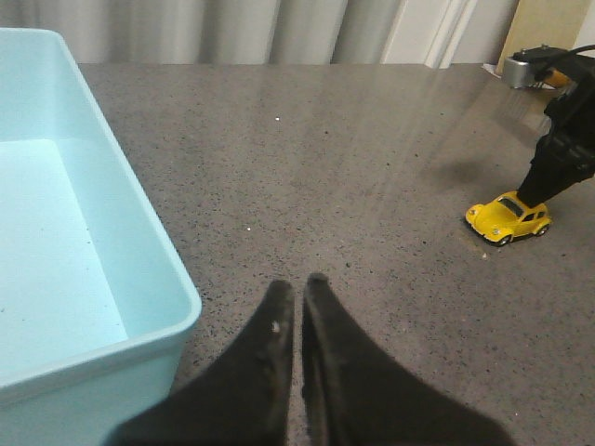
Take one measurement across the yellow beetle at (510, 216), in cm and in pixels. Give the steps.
Actual span ≈ 7.6 cm
Edge pixels: (472, 227), (545, 208)
Apparent span = sqrt((545 - 472)^2 + (227 - 208)^2) = 75 px
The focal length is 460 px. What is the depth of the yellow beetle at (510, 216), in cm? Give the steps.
Depth = focal length * actual span / apparent span = 460 * 7.6 / 75 = 46.6 cm
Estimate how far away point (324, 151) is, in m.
0.541
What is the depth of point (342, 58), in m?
0.780
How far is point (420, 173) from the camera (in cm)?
56.2
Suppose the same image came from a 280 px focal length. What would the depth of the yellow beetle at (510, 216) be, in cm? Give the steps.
Depth = focal length * actual span / apparent span = 280 * 7.6 / 75 = 28.4 cm
